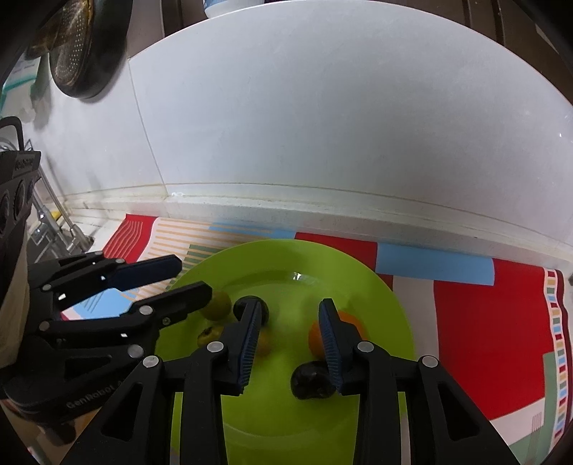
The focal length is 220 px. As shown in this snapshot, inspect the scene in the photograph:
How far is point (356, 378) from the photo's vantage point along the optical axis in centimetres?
6.3

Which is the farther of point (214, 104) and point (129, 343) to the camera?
point (214, 104)

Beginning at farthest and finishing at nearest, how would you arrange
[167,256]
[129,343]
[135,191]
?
1. [135,191]
2. [167,256]
3. [129,343]

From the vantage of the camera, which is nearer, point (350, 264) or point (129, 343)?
point (129, 343)

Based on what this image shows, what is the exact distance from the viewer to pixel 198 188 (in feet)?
0.82

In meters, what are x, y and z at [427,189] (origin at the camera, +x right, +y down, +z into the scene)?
(0.134, -0.056, 0.180)

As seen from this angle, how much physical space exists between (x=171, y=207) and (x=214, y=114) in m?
0.15

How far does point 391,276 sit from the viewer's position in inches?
7.83

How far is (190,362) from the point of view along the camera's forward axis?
0.211 ft

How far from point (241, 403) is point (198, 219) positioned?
0.720 feet

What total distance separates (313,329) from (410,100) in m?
0.19

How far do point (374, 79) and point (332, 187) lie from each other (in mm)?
114

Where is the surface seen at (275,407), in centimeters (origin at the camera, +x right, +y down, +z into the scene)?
(-1.0, 11.7, 12.7)

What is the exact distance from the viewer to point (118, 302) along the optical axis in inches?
7.89

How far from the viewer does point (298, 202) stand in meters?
0.23

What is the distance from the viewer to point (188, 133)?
19.8 centimetres

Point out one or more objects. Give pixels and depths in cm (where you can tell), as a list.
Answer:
- dark fruit [310,381]: 12.0 cm
- striped cloth [484,329]
- green fruit [218,304]: 17.0 cm
- orange fruit [315,338]

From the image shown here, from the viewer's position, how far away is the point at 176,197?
0.26 m
